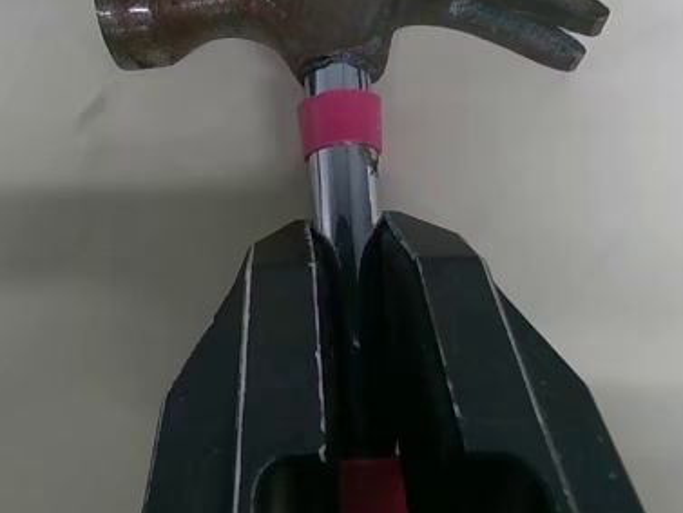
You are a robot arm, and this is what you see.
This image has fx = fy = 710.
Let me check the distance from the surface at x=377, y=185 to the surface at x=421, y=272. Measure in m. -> approx. 0.025 metres
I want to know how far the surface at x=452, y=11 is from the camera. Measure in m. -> approx. 0.105 metres
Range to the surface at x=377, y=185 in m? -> approx. 0.098 metres
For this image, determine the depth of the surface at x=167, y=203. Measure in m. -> approx. 0.107 metres
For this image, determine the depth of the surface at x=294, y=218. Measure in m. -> approx. 0.105 metres
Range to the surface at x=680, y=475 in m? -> approx. 0.101 metres
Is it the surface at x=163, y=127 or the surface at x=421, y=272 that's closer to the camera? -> the surface at x=421, y=272
